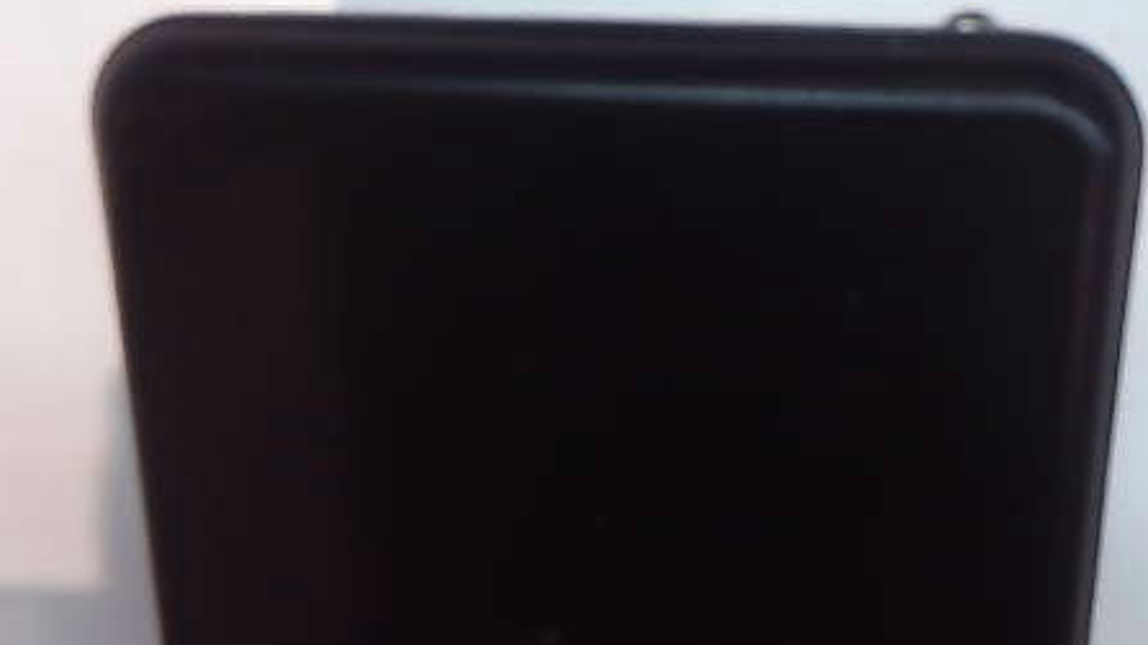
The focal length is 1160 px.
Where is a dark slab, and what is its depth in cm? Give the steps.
Location: (620, 443)
Endpoints: (142, 471), (1105, 471)
Apparent size = 1105 - 142 = 963 px
Actual size: about 6.5 cm
Distance = focal length * actual size / apparent size = 1160 * 6.5 / 963 = 7.8 cm
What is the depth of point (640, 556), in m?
0.078
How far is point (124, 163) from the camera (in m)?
0.074
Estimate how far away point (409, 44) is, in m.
0.073
